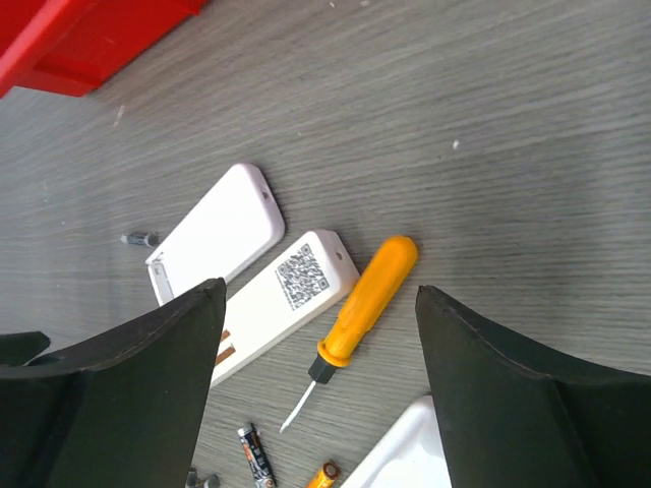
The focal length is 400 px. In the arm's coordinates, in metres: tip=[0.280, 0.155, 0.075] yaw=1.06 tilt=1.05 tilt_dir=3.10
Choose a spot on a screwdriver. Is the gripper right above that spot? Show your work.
Screwdriver: pixel (392, 263)
Going straight down, the gripper lands at: (379, 284)
Gap right in the image ≈ 0.006 m
Gap up in the image ≈ 0.009 m
Image right, in the arm's axes = (cos(yaw), sin(yaw)) = (cos(1.06), sin(1.06)) = (0.489, 0.872)
Image up, in the arm's axes = (-sin(yaw), cos(yaw)) = (-0.872, 0.489)
Move = gap right × image right + gap up × image up = 0.006 × (0.489, 0.872) + 0.009 × (-0.872, 0.489) = (-0.005, 0.010) m
Goal = tip + move = (0.280, 0.155) + (-0.005, 0.010) = (0.275, 0.165) m
Distance to move = √((-0.005)² + 0.010²) = 0.011 m
Lined up (within 0.02 m)? 0.011 < 0.02, so yes
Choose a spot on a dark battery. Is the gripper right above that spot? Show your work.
Dark battery: pixel (260, 468)
Going straight down, the gripper lands at: (379, 284)
Gap right in the image ≈ -0.090 m
Gap up in the image ≈ -0.122 m
Image right, in the arm's axes = (cos(yaw), sin(yaw)) = (cos(1.06), sin(1.06)) = (0.489, 0.872)
Image up, in the arm's axes = (-sin(yaw), cos(yaw)) = (-0.872, 0.489)
Move = gap right × image right + gap up × image up = -0.090 × (0.489, 0.872) + (-0.122) × (-0.872, 0.489) = (0.062, -0.138) m
Goal = tip + move = (0.280, 0.155) + (0.062, -0.138) = (0.342, 0.017) m
Distance to move = √(0.062² + (-0.138)²) = 0.151 m
Lined up (within 0.02 m)? 0.151 ≥ 0.02, so no
